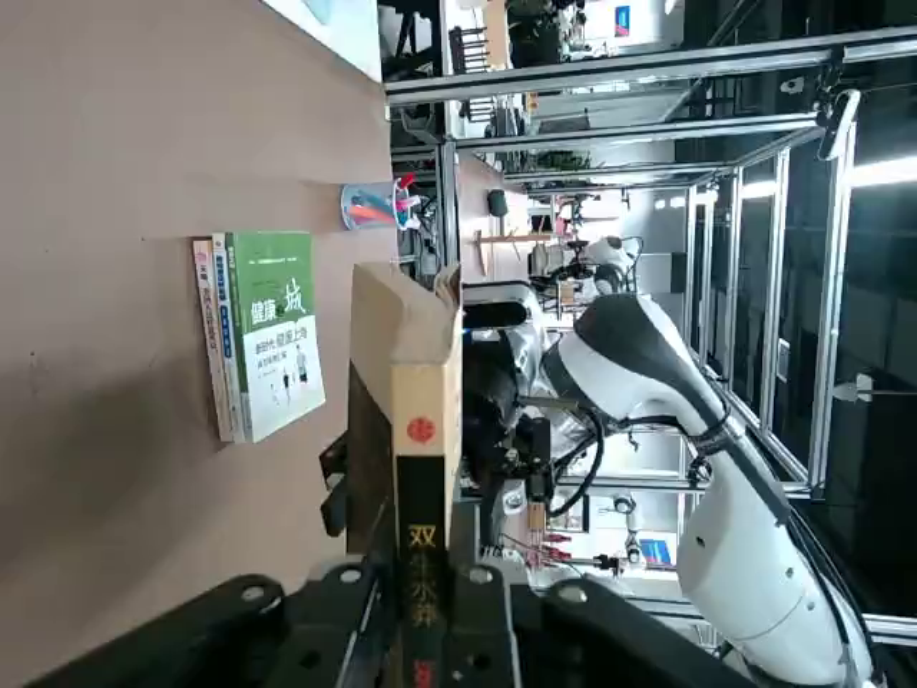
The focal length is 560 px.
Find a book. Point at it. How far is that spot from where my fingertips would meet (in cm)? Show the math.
Where the fingertips would meet: at (431, 532), depth ≈ 15.6 cm
Book: at (202, 250), depth ≈ 59.6 cm
Ahead = object depth - fingertip depth = 59.6 - 15.6 = 44.0 cm
Right of the fingertips ≈ -27.0 cm
Down from the fingertips ≈ -16.0 cm
Distance = sqrt(ahead^2 + right^2 + down^2) = sqrt(44.0^2 + (-27.0)^2 + (-16.0)^2) = 54.0 cm
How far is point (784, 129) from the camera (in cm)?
174.7
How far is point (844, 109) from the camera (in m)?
0.959
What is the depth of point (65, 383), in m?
0.446
